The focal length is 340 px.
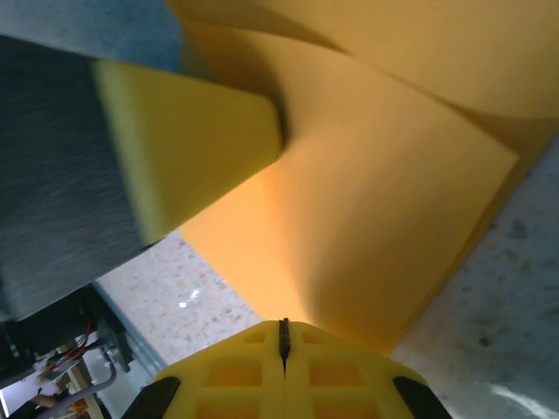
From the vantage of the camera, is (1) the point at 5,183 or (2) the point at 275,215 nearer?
(1) the point at 5,183

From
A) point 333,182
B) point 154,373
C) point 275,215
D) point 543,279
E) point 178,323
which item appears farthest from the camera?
point 154,373

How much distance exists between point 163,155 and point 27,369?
1.245 feet

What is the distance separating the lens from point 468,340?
7.1 centimetres

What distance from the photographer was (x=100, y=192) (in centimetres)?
6.4

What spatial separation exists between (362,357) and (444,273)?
0.024 meters

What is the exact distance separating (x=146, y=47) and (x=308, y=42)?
0.246ft

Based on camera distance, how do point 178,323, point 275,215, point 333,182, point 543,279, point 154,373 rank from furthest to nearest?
point 154,373
point 178,323
point 275,215
point 333,182
point 543,279

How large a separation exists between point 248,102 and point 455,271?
5.7 cm

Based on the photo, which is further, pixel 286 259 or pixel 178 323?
pixel 178 323

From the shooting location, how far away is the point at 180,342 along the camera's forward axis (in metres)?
0.215

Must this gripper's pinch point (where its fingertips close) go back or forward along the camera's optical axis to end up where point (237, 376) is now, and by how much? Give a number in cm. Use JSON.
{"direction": "back", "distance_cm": 2.2}

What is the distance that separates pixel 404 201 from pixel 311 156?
25mm

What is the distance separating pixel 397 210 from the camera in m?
0.072

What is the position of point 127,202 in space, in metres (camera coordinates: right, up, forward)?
(-0.029, 0.002, 0.065)

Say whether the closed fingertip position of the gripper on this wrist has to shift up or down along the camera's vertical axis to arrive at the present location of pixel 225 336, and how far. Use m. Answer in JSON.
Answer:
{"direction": "down", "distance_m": 0.024}

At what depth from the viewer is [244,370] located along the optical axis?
70 millimetres

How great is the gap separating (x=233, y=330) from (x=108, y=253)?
9.6cm

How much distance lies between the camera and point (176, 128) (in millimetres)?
66

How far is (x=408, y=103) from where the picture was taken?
0.207 ft

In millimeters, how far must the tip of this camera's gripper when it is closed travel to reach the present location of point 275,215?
35

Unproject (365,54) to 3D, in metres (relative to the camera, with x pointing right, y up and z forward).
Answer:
(0.016, 0.031, 0.065)

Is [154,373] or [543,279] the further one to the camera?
[154,373]

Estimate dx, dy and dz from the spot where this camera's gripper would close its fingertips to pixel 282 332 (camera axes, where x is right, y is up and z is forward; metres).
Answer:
(-0.001, 0.006, -0.011)

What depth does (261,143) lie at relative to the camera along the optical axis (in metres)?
0.081

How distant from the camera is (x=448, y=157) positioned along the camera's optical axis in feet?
0.201

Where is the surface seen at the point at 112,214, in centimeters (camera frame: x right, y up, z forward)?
(-3.2, 0.0, 6.5)
